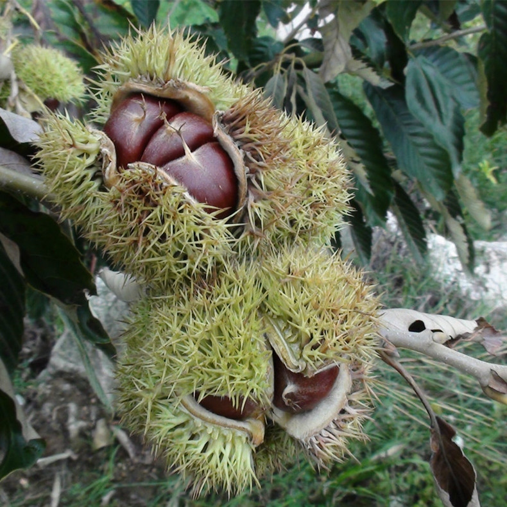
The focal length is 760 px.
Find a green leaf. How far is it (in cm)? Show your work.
Location: (366, 149)
Endpoints: (335, 90), (385, 215)
Span in pixels = √((385 - 335)² + (215 - 90)²) = 135 px
Actual span ≈ 7.8 cm
Distance from the camera = focal length · actual span / span in pixels = 760 · 7.8 / 135 = 43.9 cm
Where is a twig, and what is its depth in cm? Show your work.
Location: (446, 37)
Endpoints: (409, 49), (485, 26)
Span in pixels = √((485 - 409)² + (49 - 26)²) = 79 px
Actual span ≈ 5.0 cm
Distance from the camera = focal length · actual span / span in pixels = 760 · 5.0 / 79 = 48.1 cm
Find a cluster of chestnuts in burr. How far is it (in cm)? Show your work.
Location: (217, 264)
Endpoints: (137, 33), (288, 460)
Span in pixels = √((288 - 137)² + (460 - 33)²) = 453 px
Actual span ≈ 15.4 cm
Distance from the camera = focal length · actual span / span in pixels = 760 · 15.4 / 453 = 25.8 cm
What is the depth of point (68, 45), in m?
0.422
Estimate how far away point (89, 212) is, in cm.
25.4
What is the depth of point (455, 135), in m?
0.436
